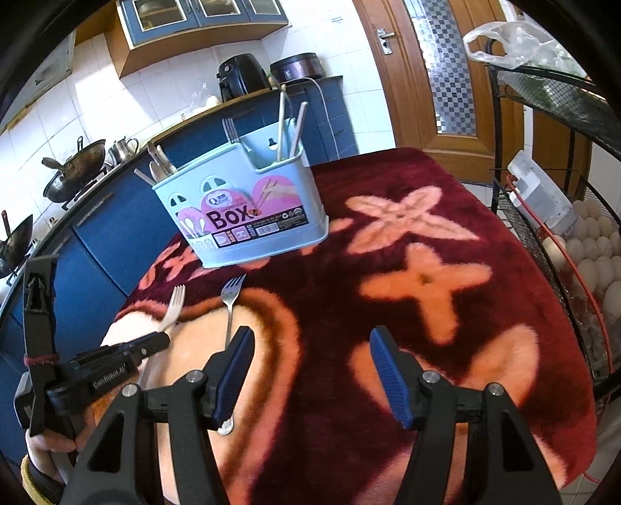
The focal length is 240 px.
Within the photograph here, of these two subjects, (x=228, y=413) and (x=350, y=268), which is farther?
(x=350, y=268)

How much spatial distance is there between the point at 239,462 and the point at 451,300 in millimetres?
192

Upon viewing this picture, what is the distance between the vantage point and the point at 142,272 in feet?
2.131

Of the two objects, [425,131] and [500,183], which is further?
[425,131]

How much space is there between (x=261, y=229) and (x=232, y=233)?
0.038 m

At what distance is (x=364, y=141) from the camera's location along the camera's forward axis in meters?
1.470

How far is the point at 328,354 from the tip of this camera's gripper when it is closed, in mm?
42

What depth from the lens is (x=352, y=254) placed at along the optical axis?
0.239 metres

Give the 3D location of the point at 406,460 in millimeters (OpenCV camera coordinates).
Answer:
(53, 107, 93)

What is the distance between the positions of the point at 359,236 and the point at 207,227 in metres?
0.181

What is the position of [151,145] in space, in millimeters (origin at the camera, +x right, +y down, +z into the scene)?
(-229, -177, 248)

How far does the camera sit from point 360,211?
11.76 inches

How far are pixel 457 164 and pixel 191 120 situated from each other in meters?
1.443

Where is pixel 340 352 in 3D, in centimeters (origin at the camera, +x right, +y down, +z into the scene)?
(2.0, 5.8, 16.0)

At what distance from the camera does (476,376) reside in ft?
0.368

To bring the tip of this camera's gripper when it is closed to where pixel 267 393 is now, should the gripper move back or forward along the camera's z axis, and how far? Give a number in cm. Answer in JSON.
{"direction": "forward", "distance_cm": 2.3}

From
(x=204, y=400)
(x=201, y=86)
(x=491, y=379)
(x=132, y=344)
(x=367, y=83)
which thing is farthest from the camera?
(x=367, y=83)

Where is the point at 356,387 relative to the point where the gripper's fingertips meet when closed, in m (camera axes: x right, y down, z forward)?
(0.028, 0.039, 0.009)

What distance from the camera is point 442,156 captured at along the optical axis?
3.953 ft

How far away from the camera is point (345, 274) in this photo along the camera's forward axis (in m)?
0.217

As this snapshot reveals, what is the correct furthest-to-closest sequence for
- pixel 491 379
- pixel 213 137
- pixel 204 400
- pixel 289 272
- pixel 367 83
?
pixel 367 83 > pixel 213 137 > pixel 289 272 > pixel 491 379 > pixel 204 400

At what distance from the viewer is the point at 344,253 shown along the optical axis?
0.798 ft

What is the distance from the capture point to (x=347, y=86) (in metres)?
1.207

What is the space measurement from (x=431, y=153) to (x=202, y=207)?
1479mm

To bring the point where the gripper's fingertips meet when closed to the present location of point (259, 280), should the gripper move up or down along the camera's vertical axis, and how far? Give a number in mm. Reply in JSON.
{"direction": "up", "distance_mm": 25}

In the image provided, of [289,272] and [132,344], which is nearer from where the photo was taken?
[132,344]

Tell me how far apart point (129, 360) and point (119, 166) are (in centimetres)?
69.7
